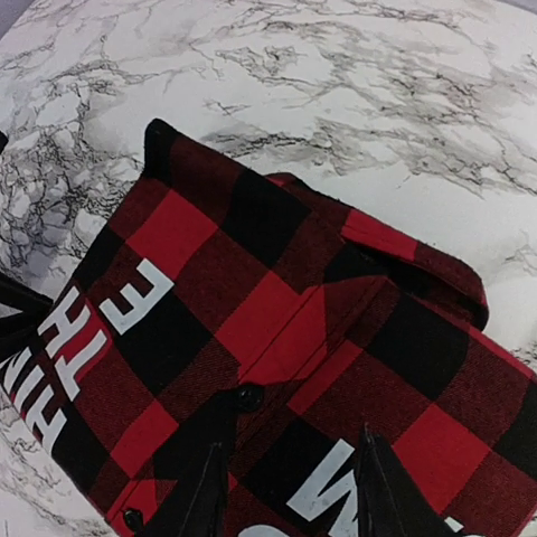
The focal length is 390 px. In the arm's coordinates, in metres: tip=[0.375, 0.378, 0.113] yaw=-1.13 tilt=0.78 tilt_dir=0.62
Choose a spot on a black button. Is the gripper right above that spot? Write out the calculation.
Black button: pixel (250, 394)
Spot straight below the gripper: (303, 435)
Gap right in the picture ≈ -0.022 m
Gap up in the picture ≈ 0.018 m
Picture right, in the arm's axes = (cos(yaw), sin(yaw)) = (cos(-1.13), sin(-1.13)) = (0.427, -0.904)
Picture up, in the arm's axes = (-sin(yaw), cos(yaw)) = (0.904, 0.427)
Move = gap right · picture right + gap up · picture up = -0.022 · (0.427, -0.904) + 0.018 · (0.904, 0.427) = (0.007, 0.028) m
Goal = tip + move = (0.375, 0.378) + (0.007, 0.028) = (0.382, 0.406) m
Length of the move = √(0.007² + 0.028²) = 0.029 m
Lined up (within 0.02 m)? 0.029 ≥ 0.02, so no
